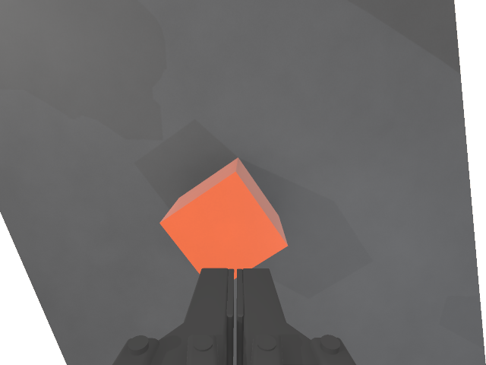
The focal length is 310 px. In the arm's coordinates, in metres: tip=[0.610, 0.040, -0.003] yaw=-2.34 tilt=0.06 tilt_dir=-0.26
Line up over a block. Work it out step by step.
Block: at (225, 222)
Going straight down, the gripper lands at: (239, 230)
Gap right in the image: about -0.008 m
Gap up in the image: about 0.005 m
Image right, in the arm's axes = (cos(yaw), sin(yaw)) = (cos(-2.34), sin(-2.34)) = (-0.696, -0.718)
Image up, in the arm's axes = (-sin(yaw), cos(yaw)) = (0.718, -0.696)
Move = gap right * image right + gap up * image up = -0.008 * (-0.696, -0.718) + 0.005 * (0.718, -0.696) = (0.009, 0.002) m
Goal = tip + move = (0.610, 0.040) + (0.009, 0.002) = (0.619, 0.042) m
Distance to move = sqrt(0.009^2 + 0.002^2) = 0.009 m
Already lined up (within 0.02 m)? 0.009 < 0.02, so yes
